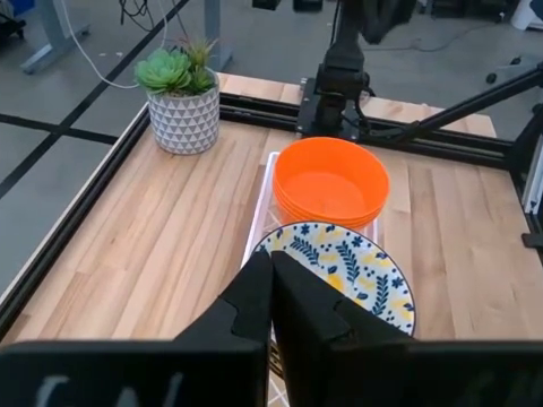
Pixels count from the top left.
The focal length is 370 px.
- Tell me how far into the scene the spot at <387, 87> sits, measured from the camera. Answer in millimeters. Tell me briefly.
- Approximately 2713 millimetres.
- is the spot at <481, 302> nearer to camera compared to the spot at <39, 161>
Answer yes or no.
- yes
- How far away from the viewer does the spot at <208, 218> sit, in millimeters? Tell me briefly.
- Looks like 605 millimetres.
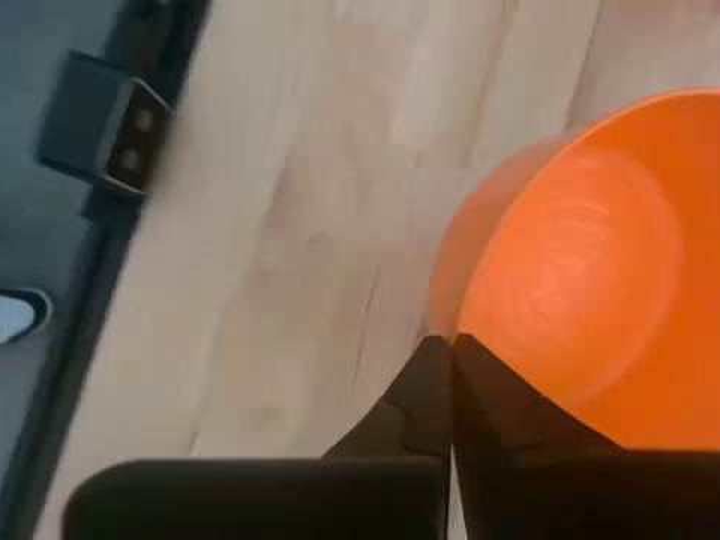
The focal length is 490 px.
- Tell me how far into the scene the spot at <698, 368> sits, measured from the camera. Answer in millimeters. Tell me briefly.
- Approximately 146 millimetres.
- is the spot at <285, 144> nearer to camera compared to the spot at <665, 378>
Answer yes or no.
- no
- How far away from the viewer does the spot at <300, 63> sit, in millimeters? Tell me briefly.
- Looks like 250 millimetres.
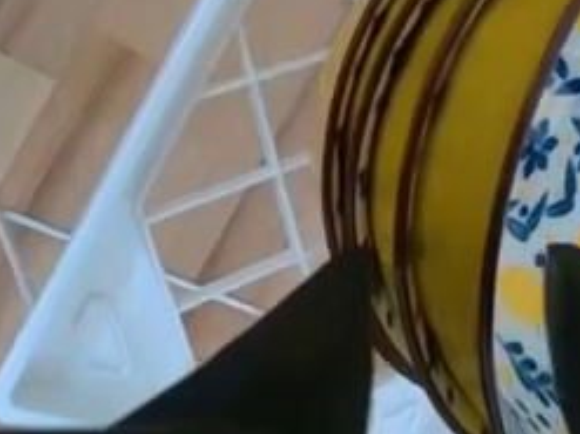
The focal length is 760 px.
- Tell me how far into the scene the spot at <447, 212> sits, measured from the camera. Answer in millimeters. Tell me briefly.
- Approximately 108 millimetres.
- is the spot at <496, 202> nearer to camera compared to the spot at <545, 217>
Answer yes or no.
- yes
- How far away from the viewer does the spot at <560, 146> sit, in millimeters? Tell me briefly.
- Looks like 169 millimetres.
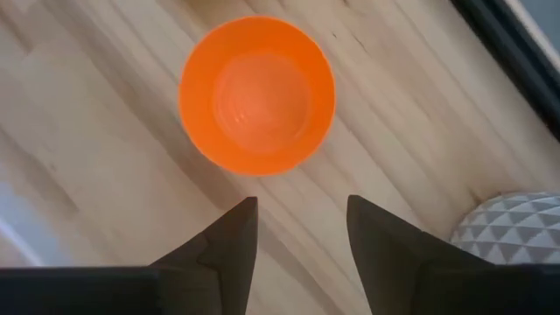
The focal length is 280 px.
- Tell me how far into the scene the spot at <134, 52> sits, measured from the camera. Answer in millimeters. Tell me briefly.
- Approximately 261 millimetres.
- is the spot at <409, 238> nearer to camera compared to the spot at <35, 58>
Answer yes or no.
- yes
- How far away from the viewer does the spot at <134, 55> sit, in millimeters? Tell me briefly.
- Looks like 261 millimetres.
